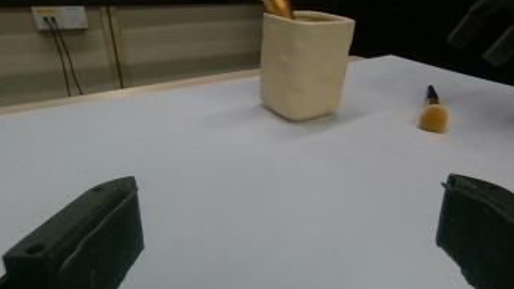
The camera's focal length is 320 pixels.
dist the copper ferrule seen at (277,9) to the cream square cup seen at (306,43):
59 mm
width (the cream square cup):
96 mm
measured depth of the copper ferrule seen at (277,9):
342 mm
the cream square cup depth value:
318 mm
